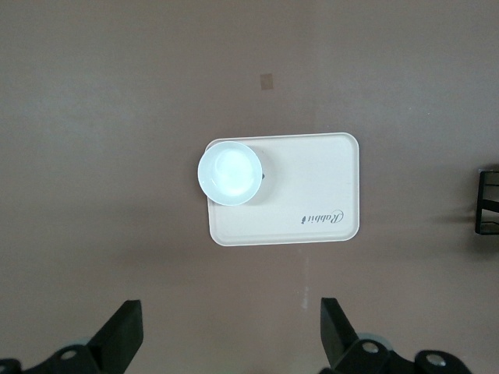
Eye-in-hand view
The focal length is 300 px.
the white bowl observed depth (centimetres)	59.2
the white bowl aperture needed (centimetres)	11.9
